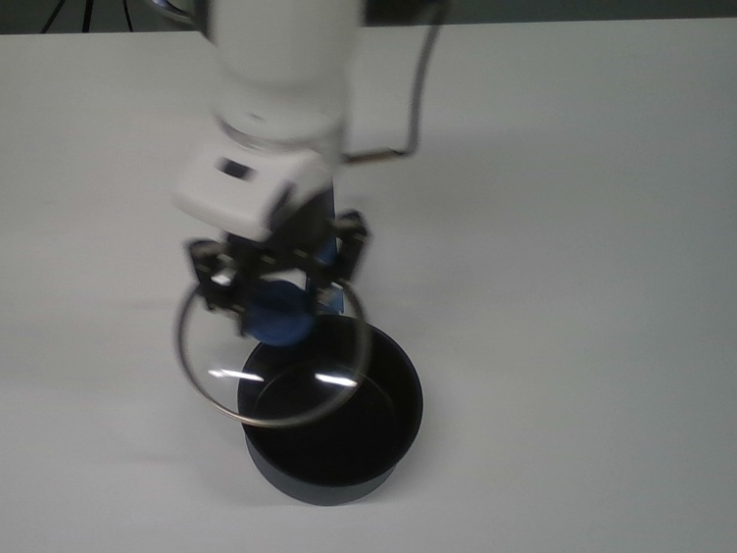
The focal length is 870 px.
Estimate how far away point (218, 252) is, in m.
0.648
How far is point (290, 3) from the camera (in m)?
0.462
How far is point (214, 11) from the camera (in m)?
0.492
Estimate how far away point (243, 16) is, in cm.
47.3
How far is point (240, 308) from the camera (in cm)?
69.1
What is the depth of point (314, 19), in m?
0.472
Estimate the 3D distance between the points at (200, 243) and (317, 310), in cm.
12.3
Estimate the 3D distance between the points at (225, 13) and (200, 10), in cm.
6.2
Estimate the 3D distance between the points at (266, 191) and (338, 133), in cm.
6.4
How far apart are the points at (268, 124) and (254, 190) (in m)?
0.040
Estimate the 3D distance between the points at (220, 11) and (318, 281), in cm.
25.5
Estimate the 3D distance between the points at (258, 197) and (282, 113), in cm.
5.2
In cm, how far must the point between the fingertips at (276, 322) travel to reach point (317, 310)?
3.8
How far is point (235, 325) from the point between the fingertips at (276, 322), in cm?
4.0
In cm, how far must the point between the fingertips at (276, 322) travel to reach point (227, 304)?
6.1
